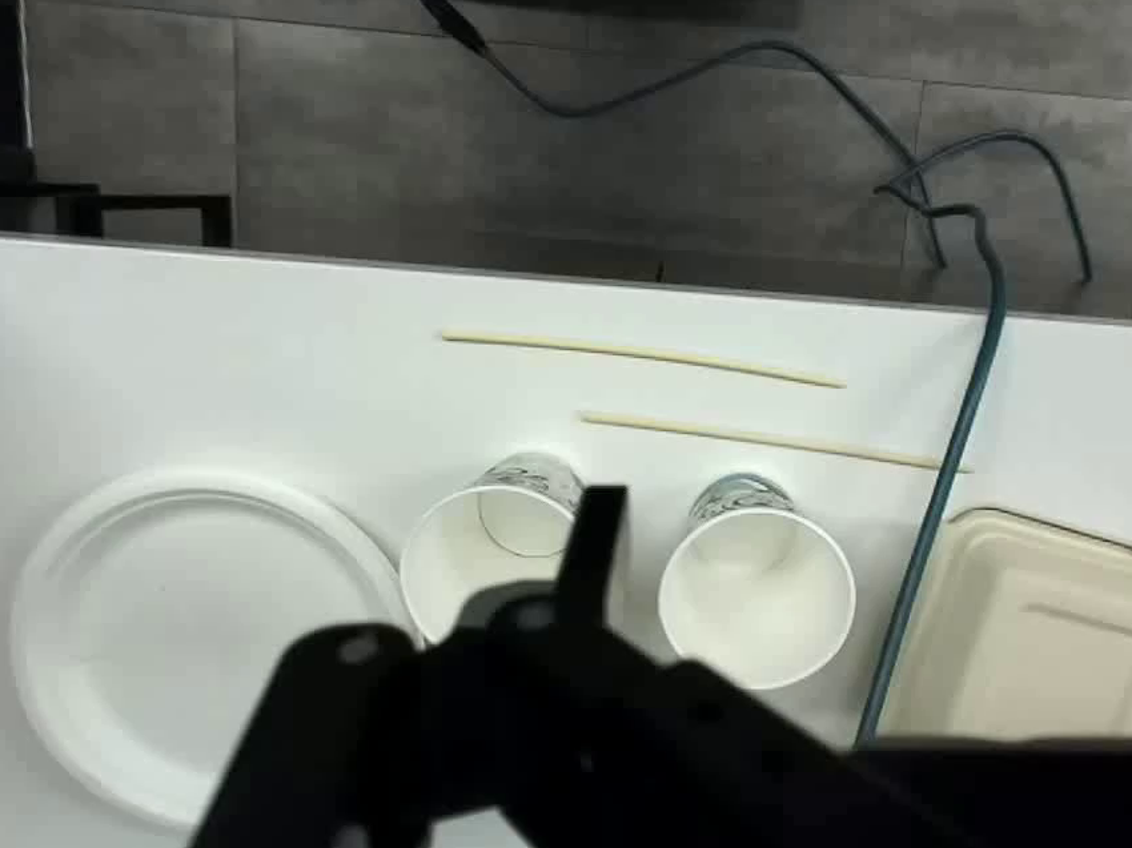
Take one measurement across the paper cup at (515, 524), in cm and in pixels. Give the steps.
Actual size: about 11.1 cm
Edges: (401, 588), (582, 488)
Size in pixels = sqrt((582 - 401)^2 + (588 - 488)^2) = 207 px
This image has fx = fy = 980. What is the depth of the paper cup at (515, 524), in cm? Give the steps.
Distance from the camera = focal length * actual size / size in pixels = 980 * 11.1 / 207 = 52.6 cm
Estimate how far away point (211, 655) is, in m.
0.559
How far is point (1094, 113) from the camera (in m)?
1.298
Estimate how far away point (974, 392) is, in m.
0.508
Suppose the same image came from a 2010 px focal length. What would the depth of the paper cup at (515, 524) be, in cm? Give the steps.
Distance from the camera = focal length * actual size / size in pixels = 2010 * 11.1 / 207 = 107.8 cm
